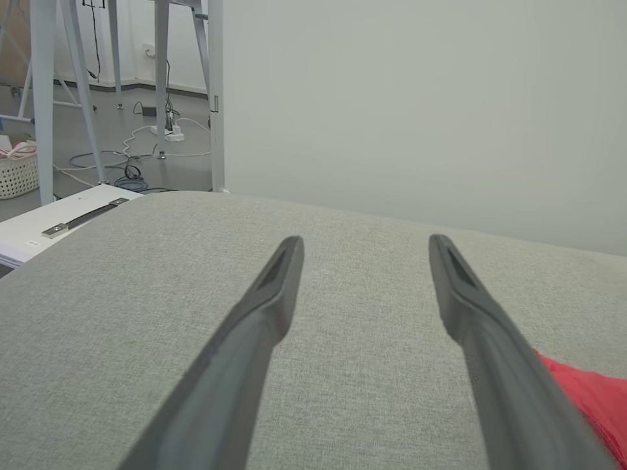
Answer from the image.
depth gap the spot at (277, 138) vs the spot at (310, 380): 46.6cm
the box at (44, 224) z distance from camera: 73.7cm
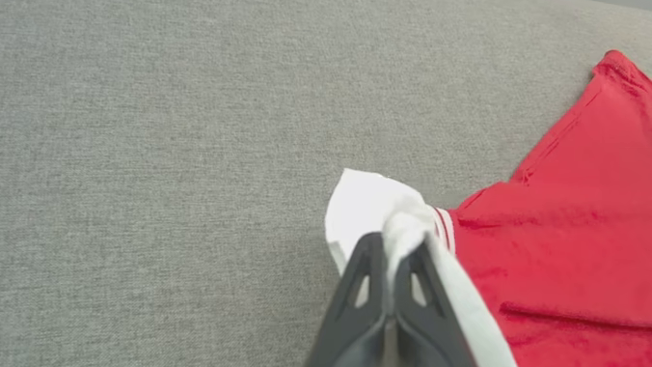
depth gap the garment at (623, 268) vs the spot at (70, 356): 6.3cm
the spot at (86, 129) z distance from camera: 24.4cm
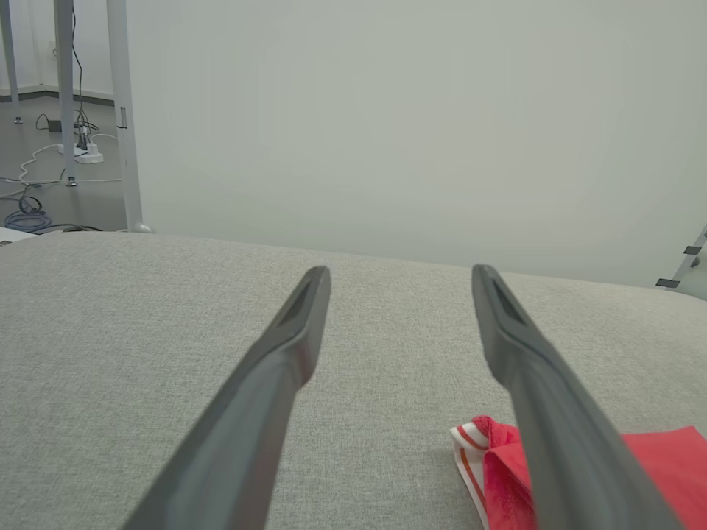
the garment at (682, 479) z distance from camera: 21.6cm
